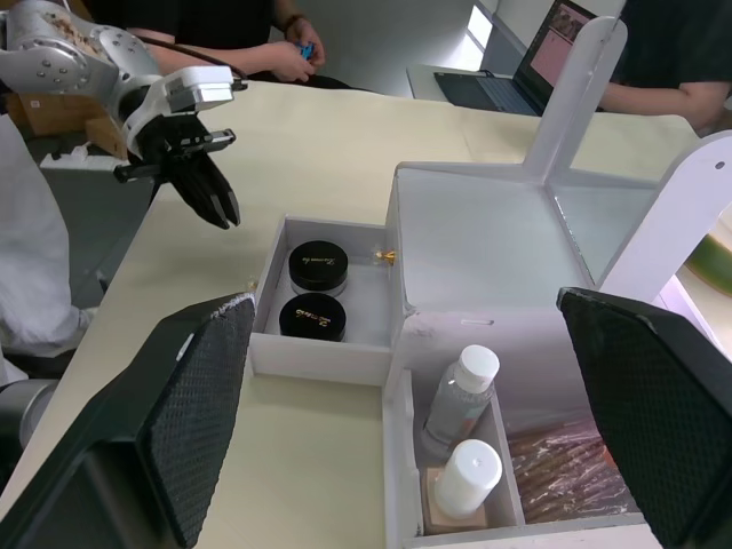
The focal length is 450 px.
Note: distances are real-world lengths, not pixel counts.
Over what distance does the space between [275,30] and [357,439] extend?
47.19 inches

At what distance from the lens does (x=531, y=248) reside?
0.33 m

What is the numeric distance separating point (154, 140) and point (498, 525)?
36.1 centimetres

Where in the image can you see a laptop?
[503,86]

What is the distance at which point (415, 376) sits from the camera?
0.32 metres

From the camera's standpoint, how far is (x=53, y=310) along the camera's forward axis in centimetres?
104.5

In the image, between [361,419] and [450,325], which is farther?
[361,419]

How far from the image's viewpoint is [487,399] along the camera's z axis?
271 millimetres

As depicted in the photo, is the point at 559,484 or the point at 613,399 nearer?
the point at 613,399

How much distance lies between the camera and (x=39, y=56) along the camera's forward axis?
337 millimetres

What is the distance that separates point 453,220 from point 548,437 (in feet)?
0.56

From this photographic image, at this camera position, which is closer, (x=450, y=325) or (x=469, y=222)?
(x=450, y=325)

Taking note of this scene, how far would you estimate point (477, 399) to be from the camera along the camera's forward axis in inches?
10.49

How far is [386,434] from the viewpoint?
0.33 meters

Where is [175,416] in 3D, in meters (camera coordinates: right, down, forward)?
(-0.027, 0.021, 0.064)

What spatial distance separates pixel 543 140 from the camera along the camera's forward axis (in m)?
0.37

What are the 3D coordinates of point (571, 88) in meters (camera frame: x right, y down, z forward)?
(0.155, -0.138, 0.335)

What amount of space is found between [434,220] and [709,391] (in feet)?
0.94
